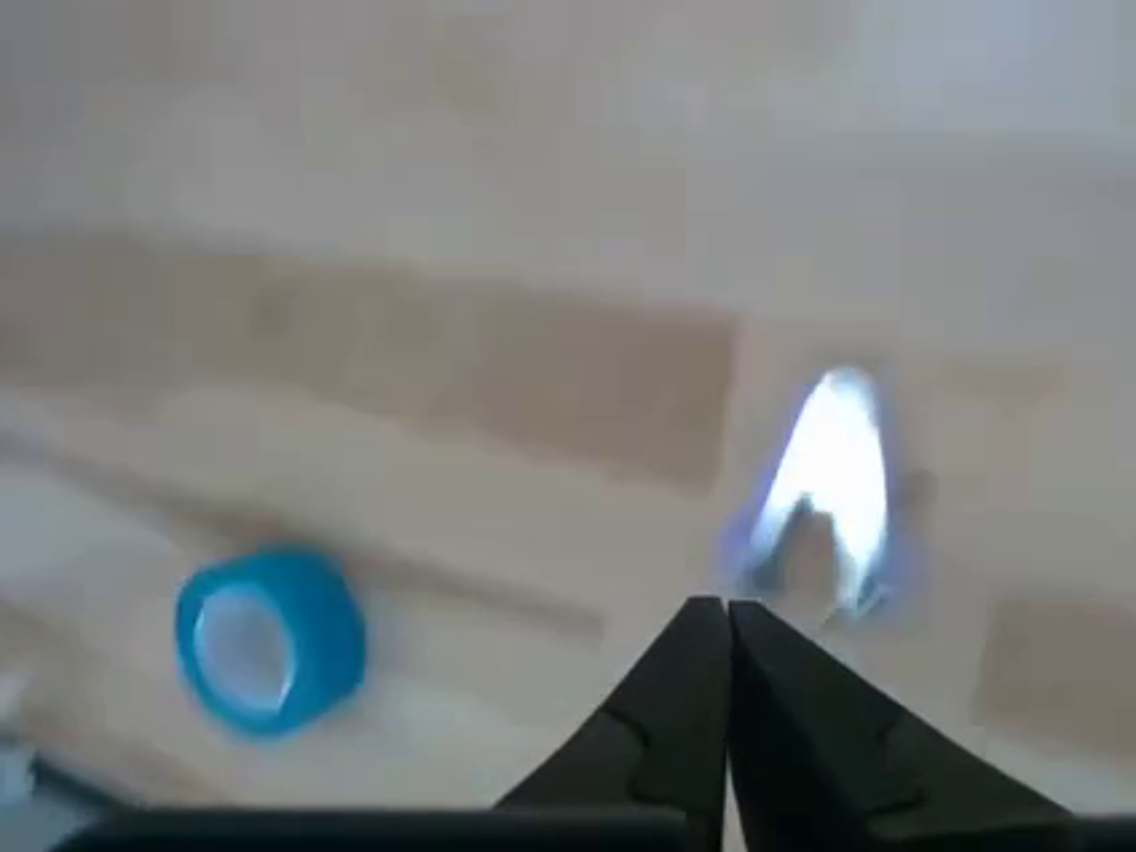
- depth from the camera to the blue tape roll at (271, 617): 27.5 centimetres
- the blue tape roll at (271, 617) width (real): 6.4 centimetres
